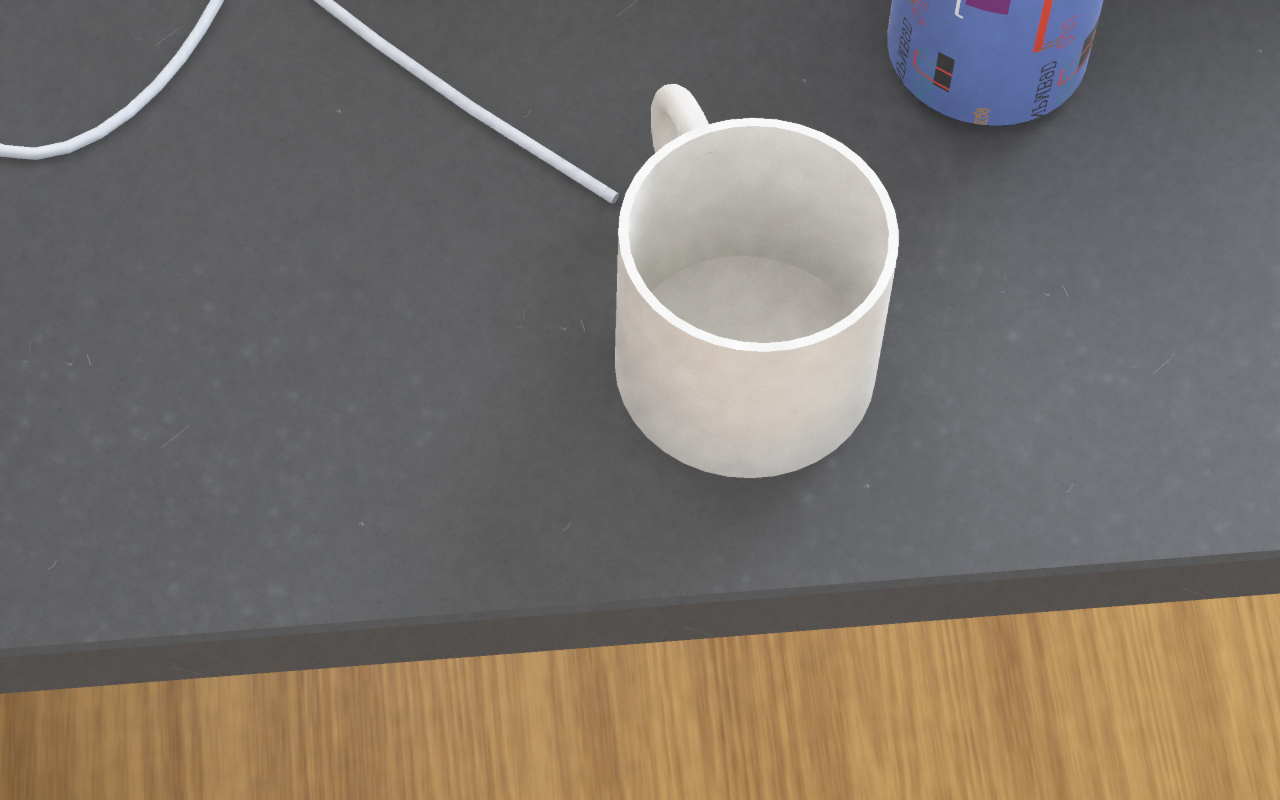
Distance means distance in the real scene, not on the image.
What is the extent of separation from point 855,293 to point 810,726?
92.9 centimetres

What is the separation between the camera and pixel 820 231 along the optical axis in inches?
37.85

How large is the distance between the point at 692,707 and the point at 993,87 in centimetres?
92.6

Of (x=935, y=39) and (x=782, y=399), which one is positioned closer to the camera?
(x=782, y=399)

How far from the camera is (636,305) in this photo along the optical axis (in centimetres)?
90.0

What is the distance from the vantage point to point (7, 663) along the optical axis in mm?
917

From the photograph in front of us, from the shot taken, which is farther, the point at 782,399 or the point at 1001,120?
the point at 1001,120

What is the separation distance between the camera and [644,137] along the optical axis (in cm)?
101.7

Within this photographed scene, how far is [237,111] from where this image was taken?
101.9 centimetres

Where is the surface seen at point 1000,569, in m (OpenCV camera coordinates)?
(0.115, 0.054, 0.934)

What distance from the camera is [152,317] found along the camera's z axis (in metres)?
0.975

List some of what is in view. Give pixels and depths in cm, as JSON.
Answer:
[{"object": "mug", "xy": [755, 274], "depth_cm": 98.4}]

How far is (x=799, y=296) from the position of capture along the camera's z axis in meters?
0.980

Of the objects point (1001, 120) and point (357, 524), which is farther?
point (1001, 120)

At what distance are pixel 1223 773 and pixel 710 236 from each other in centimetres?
98.7

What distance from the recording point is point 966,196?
1.007 meters

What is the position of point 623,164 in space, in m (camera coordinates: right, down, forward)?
(-0.006, -0.081, 1.011)

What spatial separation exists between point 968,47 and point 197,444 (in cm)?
28.7
